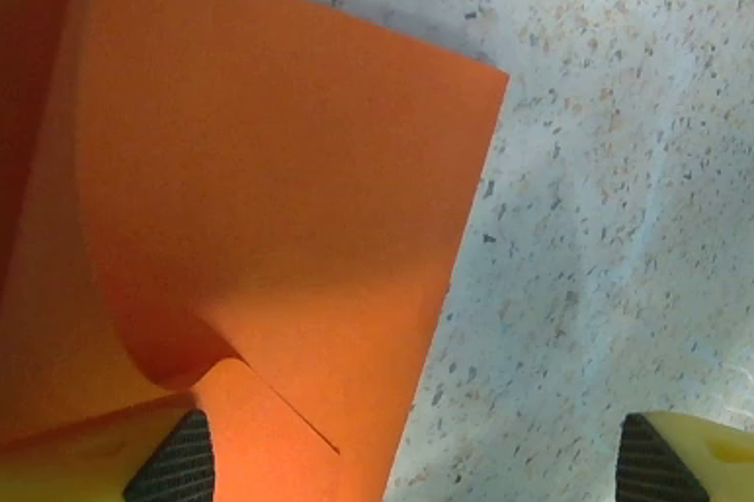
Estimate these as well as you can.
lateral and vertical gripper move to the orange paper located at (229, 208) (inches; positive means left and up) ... [0.8, 1.1]
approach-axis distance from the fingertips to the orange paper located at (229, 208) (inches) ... 0.3
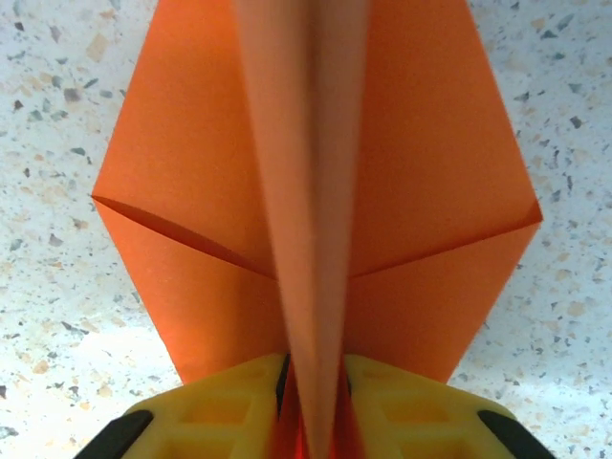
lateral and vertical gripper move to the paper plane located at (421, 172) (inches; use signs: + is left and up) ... [-0.9, 1.9]
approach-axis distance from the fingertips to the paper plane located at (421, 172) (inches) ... 0.5
